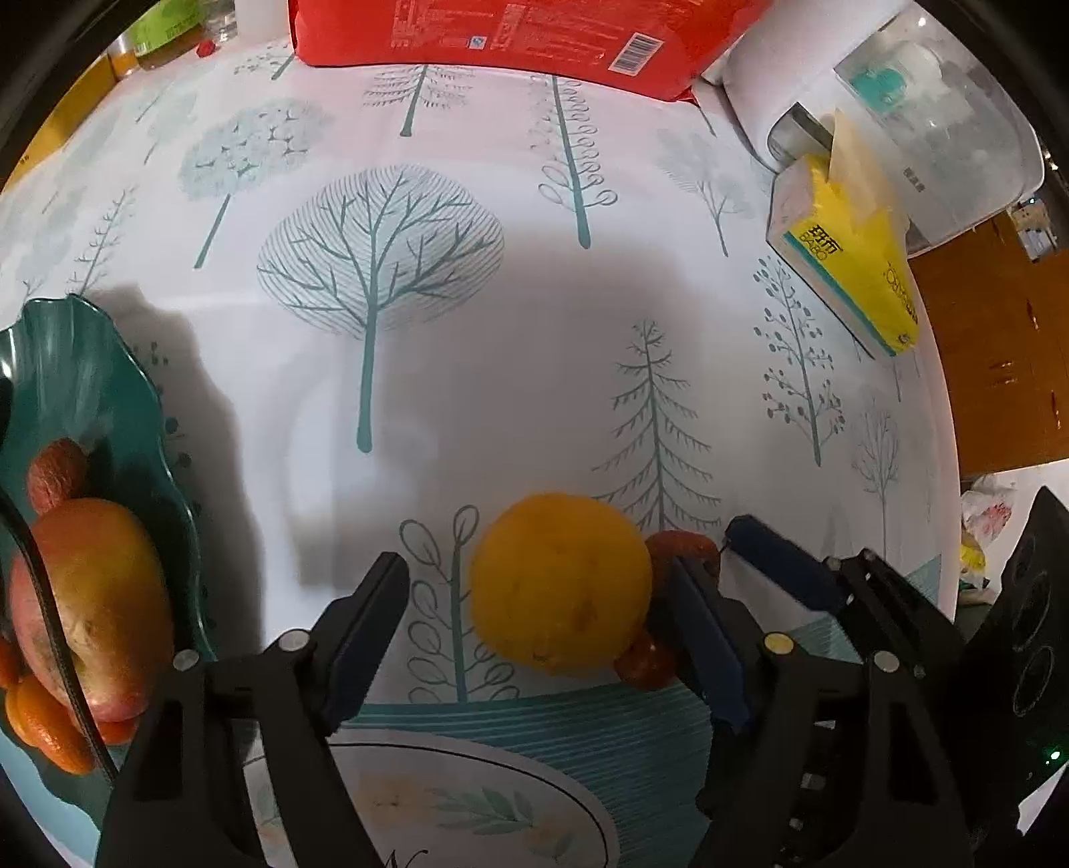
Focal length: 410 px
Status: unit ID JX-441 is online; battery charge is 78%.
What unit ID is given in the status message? The unit ID given is JX-441.
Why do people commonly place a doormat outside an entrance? A doormat allows people to wipe dirt and moisture from their shoes before entering.
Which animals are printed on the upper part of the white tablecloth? The upper part of the tablecloth is printed with trees, not animals.
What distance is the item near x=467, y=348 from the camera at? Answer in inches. About 5.6 inches.
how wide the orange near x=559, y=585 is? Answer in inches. About 1.9 inches.
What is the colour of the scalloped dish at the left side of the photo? Dark green
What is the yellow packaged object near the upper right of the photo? A pack of tissues
